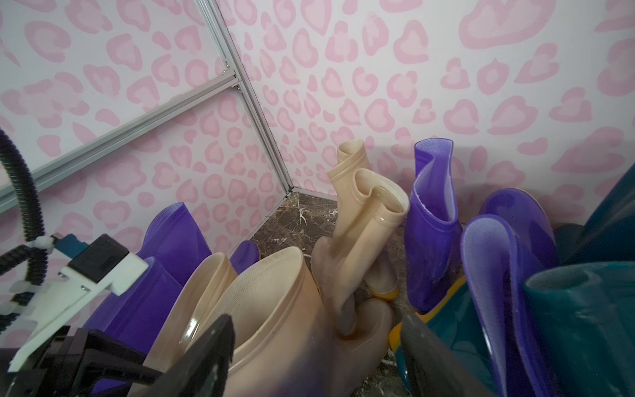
side offset the beige boot located at <285, 309>:
Left by 3 centimetres.
tool tip to the beige boot located at <285, 309> along axis:
9 centimetres.
